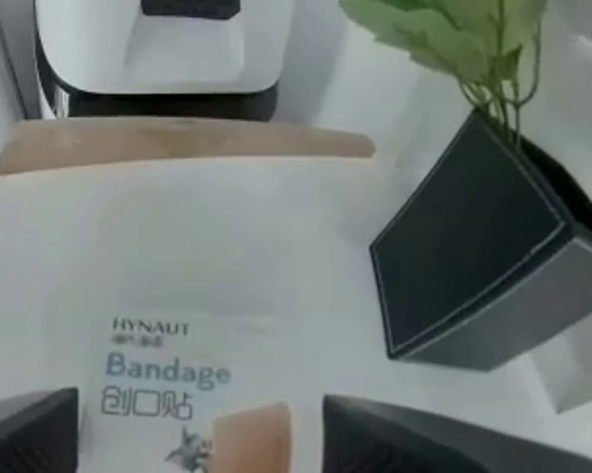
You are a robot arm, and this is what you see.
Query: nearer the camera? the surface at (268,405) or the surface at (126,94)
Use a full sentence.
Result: Looking at the surface at (268,405) and the surface at (126,94), the camera sits closer to the surface at (268,405).
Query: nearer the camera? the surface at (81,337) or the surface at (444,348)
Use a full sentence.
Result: Looking at the surface at (81,337) and the surface at (444,348), the camera sits closer to the surface at (81,337).
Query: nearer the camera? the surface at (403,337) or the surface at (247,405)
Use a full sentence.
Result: Looking at the surface at (403,337) and the surface at (247,405), the camera sits closer to the surface at (247,405).
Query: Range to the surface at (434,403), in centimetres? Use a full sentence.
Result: The z-distance from the camera to the surface at (434,403) is 16.4 cm.
